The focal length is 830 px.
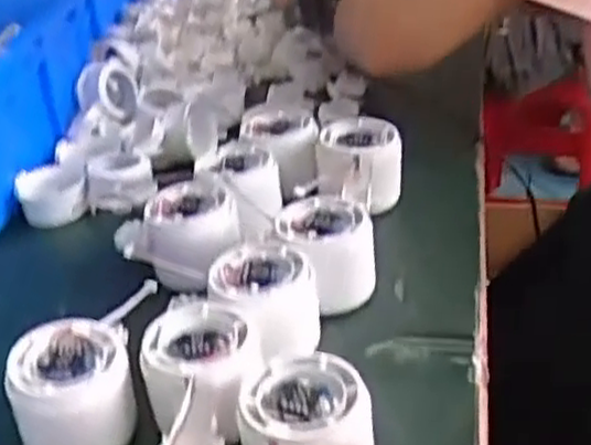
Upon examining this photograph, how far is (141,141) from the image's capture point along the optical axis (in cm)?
65.3

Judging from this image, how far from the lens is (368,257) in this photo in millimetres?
483

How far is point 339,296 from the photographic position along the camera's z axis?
49.2 centimetres

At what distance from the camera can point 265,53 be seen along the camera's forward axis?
810mm

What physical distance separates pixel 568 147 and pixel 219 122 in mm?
1662

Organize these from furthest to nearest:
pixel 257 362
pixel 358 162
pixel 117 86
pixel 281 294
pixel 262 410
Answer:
pixel 117 86
pixel 358 162
pixel 281 294
pixel 257 362
pixel 262 410

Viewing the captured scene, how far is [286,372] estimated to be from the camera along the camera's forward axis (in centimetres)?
37.3

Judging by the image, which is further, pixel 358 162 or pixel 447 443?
pixel 358 162

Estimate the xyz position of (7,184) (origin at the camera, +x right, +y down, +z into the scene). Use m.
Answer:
(-0.210, -0.027, 0.601)

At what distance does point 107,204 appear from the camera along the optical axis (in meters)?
0.616

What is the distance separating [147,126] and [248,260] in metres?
0.229

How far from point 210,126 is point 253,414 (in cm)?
34.9

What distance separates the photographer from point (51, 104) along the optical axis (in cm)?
66.0

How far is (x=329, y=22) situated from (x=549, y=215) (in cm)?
99.1

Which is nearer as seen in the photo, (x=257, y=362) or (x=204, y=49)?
(x=257, y=362)

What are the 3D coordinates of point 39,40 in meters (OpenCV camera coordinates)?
(-0.196, -0.139, 0.635)

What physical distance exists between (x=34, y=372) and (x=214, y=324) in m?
0.089

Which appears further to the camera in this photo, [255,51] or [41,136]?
[255,51]

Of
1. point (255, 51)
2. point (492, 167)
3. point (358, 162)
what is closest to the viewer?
point (358, 162)

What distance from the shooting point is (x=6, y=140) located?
1.967ft

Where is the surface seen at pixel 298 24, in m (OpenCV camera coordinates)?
(0.002, -0.181, 0.772)

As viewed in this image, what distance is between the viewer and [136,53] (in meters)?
0.786

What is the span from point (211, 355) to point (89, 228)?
0.904 feet
